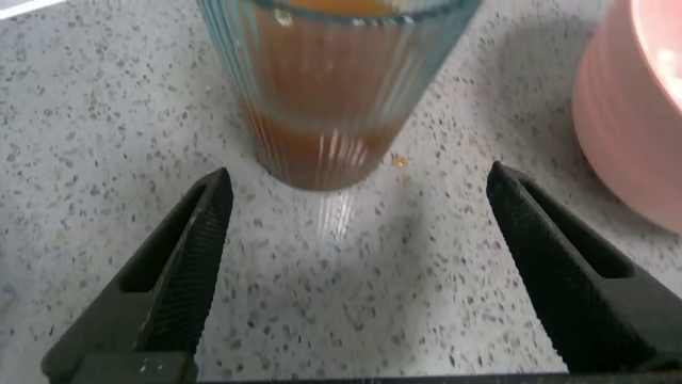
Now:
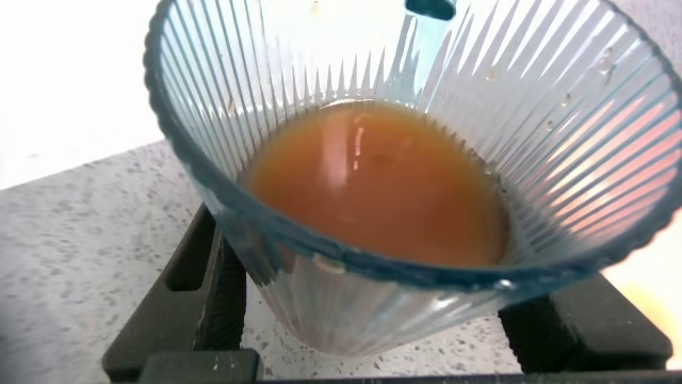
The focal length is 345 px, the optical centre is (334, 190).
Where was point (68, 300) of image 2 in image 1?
[15, 162]
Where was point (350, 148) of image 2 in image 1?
out of view
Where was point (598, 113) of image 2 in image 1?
out of view
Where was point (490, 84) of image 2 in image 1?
out of view
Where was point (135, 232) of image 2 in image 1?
[87, 90]
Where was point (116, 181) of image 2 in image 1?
[55, 37]
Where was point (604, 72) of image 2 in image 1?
out of view
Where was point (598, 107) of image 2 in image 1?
out of view
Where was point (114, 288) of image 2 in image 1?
[69, 149]
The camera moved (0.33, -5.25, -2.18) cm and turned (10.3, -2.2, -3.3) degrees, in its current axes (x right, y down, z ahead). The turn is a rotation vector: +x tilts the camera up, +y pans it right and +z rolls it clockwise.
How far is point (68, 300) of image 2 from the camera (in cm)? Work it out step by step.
Same point in image 1: (15, 162)
Lens distortion: small
Corrected for the turn = (15, 162) rotated by (-10.3, 2.2, 3.3) degrees = (40, 207)
Parallax in y = 207 - 300 = -93 px
Pixels from centre = 207 - 190 = 17 px
Depth = (focal length * move down - pixels from centre * move ahead) / parallax = (345 * (-5.25) - 17 * (-2.18)) / (-93) = (-1811.25 - (-37.06)) / (-93) = -1774.19 / (-93) = 19.1 cm
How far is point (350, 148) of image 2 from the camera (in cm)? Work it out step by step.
Same point in image 1: out of view, so can't triangulate
Estimated depth ≈ 12.5 cm
